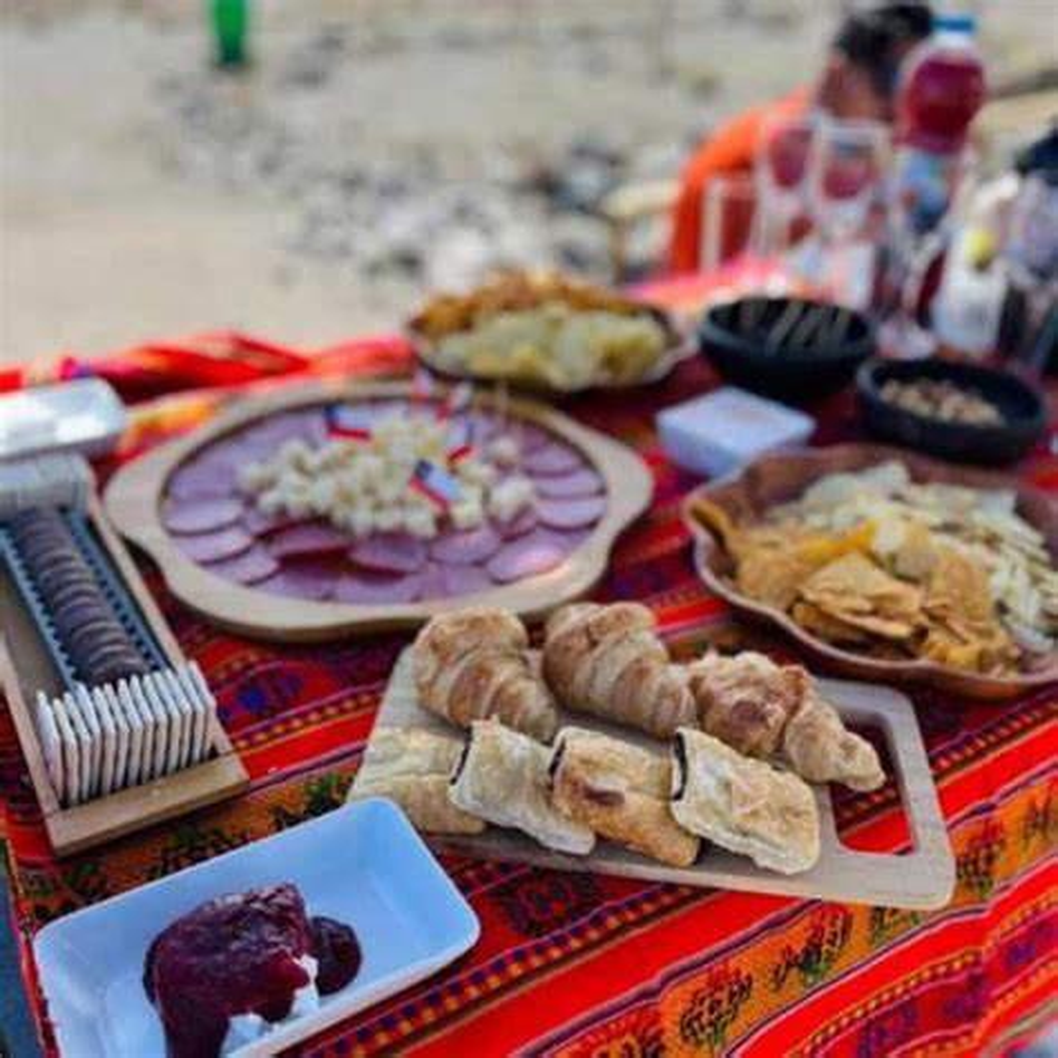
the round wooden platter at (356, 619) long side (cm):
39
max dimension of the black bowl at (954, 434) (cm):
16
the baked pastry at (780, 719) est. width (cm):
6
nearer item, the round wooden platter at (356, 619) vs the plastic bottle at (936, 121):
round wooden platter
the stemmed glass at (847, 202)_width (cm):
7
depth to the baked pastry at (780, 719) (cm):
125
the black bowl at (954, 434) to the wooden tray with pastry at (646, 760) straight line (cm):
54
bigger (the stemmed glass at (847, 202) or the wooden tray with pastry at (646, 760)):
wooden tray with pastry
